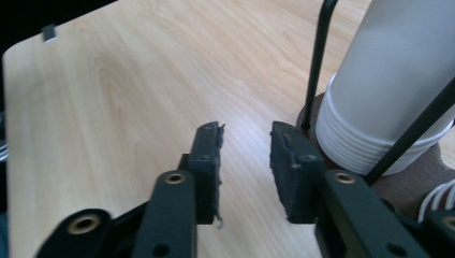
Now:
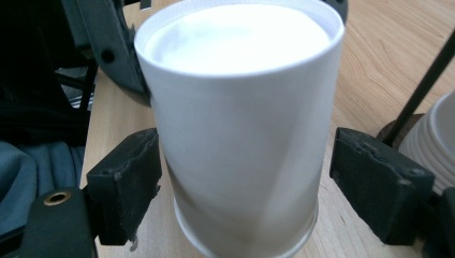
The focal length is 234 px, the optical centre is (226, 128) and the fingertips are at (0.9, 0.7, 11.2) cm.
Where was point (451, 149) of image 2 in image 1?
[346, 121]
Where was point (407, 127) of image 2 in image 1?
[316, 106]
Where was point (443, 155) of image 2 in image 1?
[343, 126]
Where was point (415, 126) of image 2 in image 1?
[321, 104]
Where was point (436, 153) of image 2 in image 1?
[338, 126]
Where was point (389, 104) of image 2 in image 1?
[302, 89]
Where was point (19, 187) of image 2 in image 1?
out of view
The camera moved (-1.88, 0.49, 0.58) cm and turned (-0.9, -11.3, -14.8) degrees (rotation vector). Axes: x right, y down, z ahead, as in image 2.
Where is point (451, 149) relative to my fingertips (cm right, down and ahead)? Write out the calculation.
In image 1: (346, 121)
Lens distortion: small
Without the rotation = (346, 121) rotated by (0.9, 11.3, 14.8) degrees = (409, 158)
Parallax in x = 409 - 451 = -42 px
Pixels from centre = 409 - 226 = 183 px
Depth = (focal length * move right - pixels from centre * move ahead) / parallax = (234 * (-1.88) - 183 * 0.58) / (-42) = (-439.92 - 106.14) / (-42) = -546.06 / (-42) = 13.0 cm
Right of the camera = (x - centre x) * depth / focal length = (451 - 226) * 13.0 / 234 = 12.5 cm
Down from the camera = (y - centre y) * depth / focal length = (149 - 128) * 13.0 / 234 = 1.2 cm
From the fingertips = (right, down, depth) - fingertips = (12.5, 1.2, 13.0) - (0.9, 0.7, 11.2) = (11.6, 0.5, 1.8) cm
Between the fingers? no
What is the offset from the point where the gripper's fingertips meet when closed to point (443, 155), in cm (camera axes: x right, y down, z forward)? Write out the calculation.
In image 1: (343, 126)
Lens distortion: small
Without the rotation = (343, 126) rotated by (0.9, 11.3, 14.8) degrees = (404, 162)
Parallax in x = 404 - 443 = -39 px
Pixels from centre = 404 - 226 = 178 px
Depth = (focal length * move right - pixels from centre * move ahead) / parallax = (234 * (-1.88) - 178 * 0.58) / (-39) = (-439.92 - 103.24) / (-39) = -543.16 / (-39) = 13.9 cm
Right of the camera = (x - centre x) * depth / focal length = (443 - 226) * 13.9 / 234 = 12.9 cm
Down from the camera = (y - centre y) * depth / focal length = (155 - 128) * 13.9 / 234 = 1.6 cm
From the fingertips = (right, down, depth) - fingertips = (12.9, 1.6, 13.9) - (0.9, 0.7, 11.2) = (12.0, 0.9, 2.7) cm
Between the fingers? no
